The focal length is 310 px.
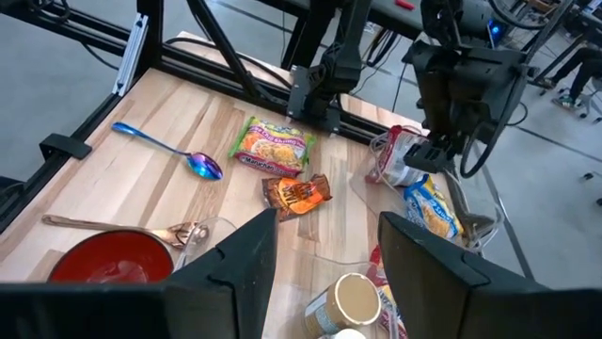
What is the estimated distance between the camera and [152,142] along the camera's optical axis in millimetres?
518

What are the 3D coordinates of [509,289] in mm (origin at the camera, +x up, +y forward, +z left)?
(-22, 56, -39)

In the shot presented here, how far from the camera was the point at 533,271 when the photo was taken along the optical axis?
2016 millimetres

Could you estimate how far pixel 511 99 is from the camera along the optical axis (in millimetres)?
354

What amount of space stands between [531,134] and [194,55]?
157.63 inches

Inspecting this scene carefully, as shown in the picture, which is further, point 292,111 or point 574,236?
point 574,236

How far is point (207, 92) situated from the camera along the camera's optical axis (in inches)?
25.50

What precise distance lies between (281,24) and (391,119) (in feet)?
7.964

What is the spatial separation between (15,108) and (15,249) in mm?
1512

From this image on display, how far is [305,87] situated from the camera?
2.424 feet

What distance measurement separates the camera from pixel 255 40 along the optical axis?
8.313 ft

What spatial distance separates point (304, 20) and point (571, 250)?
2658 millimetres

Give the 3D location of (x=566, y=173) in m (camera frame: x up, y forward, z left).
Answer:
(-0.029, 3.108, -2.729)

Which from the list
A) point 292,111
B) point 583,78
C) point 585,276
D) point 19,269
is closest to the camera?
point 19,269

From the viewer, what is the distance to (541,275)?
6.612 ft

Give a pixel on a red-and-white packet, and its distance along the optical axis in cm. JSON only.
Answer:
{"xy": [394, 155], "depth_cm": 60.3}

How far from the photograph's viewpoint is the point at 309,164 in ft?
2.046

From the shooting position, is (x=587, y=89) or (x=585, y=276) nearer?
(x=585, y=276)
